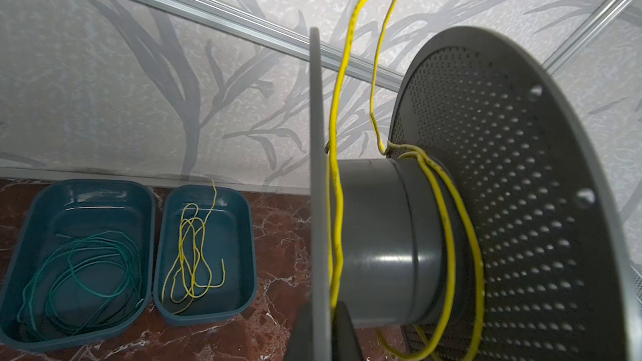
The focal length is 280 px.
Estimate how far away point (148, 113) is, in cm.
53.4
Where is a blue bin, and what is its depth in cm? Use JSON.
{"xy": [80, 207], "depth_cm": 51.0}
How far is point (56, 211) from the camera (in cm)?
47.9
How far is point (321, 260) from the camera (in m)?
0.067
